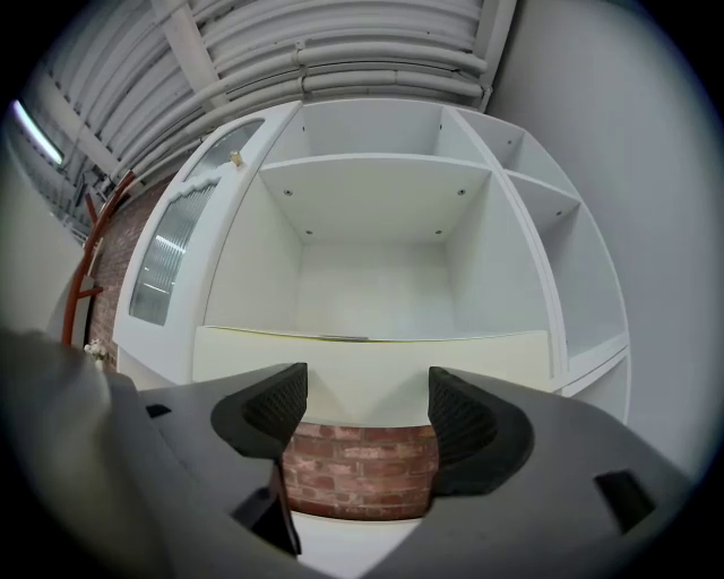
(1) How far away from the viewer does the open shelf at pixel (x=372, y=271) sit?
Solution: about 0.413 m
(2) How far away from the viewer does pixel (x=393, y=155) sit?
Solution: about 0.221 m
(3) Which of pixel (x=475, y=146) or pixel (x=472, y=362) is the shorter distance from the camera?
Solution: pixel (x=472, y=362)
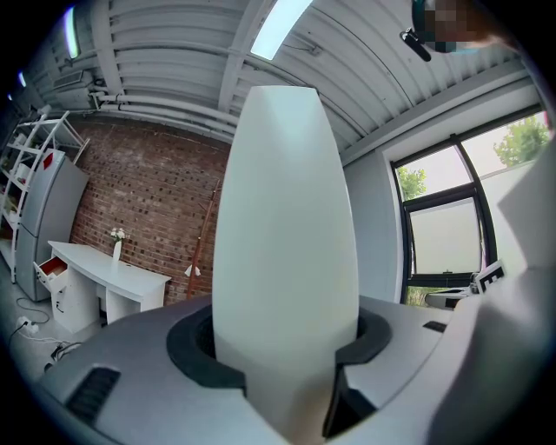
(4) How far away from the viewer does pixel (x=234, y=288) sit?
Solution: about 0.062 m
(5) How far away from the viewer does the board at pixel (x=286, y=253) sit?
Solution: about 0.068 m
(6) Which of pixel (x=365, y=131) or pixel (x=308, y=205) is the shorter distance from the camera?
Solution: pixel (x=308, y=205)
